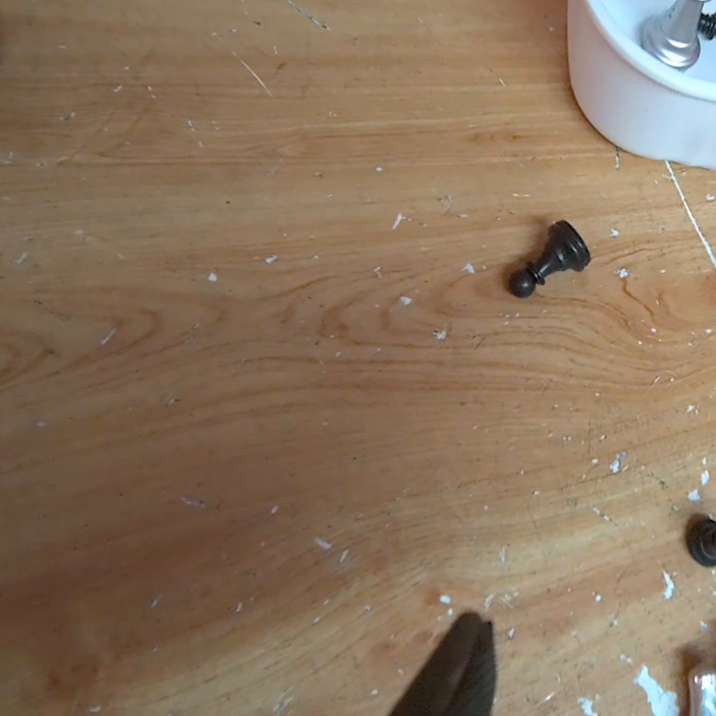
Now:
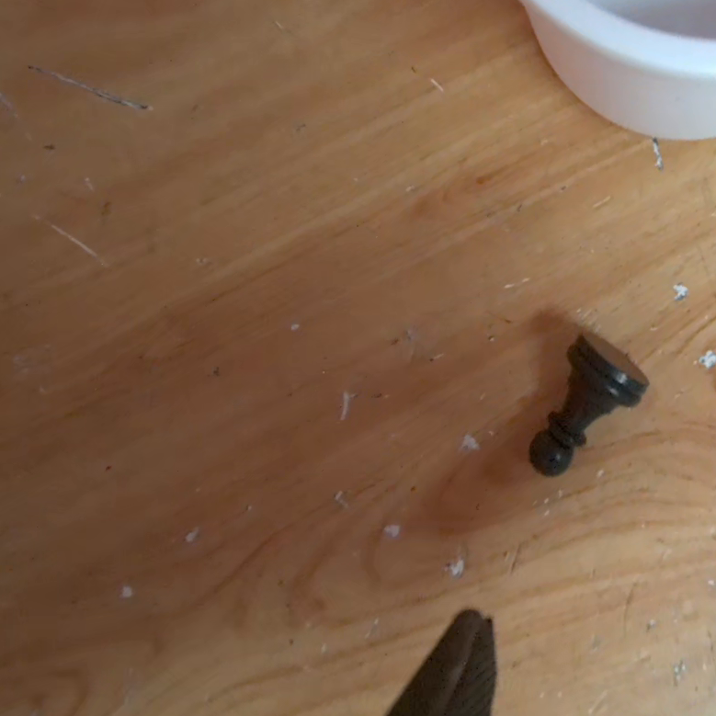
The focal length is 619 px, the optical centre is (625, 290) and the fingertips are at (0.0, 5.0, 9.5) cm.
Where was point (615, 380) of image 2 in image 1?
[577, 244]
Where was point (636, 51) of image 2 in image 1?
[641, 60]
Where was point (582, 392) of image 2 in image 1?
[554, 248]
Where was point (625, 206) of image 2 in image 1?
[593, 180]
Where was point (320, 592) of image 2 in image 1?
[346, 320]
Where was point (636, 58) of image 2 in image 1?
[640, 63]
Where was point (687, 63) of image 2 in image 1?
[663, 73]
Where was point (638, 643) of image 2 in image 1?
[544, 415]
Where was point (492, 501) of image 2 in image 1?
[474, 304]
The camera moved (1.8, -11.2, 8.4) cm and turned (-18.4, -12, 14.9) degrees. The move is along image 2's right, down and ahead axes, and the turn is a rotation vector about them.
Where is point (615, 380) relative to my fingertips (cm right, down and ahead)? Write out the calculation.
Match in image 1: (577, 244)
Lens distortion: small
Without the rotation = (577, 244) rotated by (18.4, 12, -14.9) degrees = (670, 31)
Parallax in y = 31 - 380 = -349 px
Pixels from centre = 31 - 290 = -259 px
Depth = (focal length * move down - pixels from centre * move ahead) / parallax = (619 * (-11.2) - (-259) * 8.4) / (-349) = (-6932.8 - (-2175.6)) / (-349) = -4757.2 / (-349) = 13.6 cm
Right of the camera = (x - centre x) * depth / focal length = (615 - 625) * 13.6 / 619 = -0.2 cm
Down from the camera = (y - centre y) * depth / focal length = (380 - 290) * 13.6 / 619 = 2.0 cm
Offset = (right, down, depth) - fingertips = (-0.2, 2.0, 13.6) - (0.0, 5.0, 9.5) = (-0.2, -3.0, 4.1) cm
Would the fingertips close on that exact spot? no
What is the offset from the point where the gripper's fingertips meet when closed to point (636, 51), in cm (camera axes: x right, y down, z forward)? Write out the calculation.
Match in image 1: (641, 60)
Lens distortion: small, but non-square pixels can throw off triangulation
Estimated depth: about 10.4 cm
Right of the camera: about 0.2 cm
Down from the camera: about -3.8 cm
Offset = (right, down, depth) - fingertips = (0.2, -3.8, 10.4) - (0.0, 5.0, 9.5) = (0.2, -8.8, 0.9) cm
Would the fingertips close on that exact spot? no
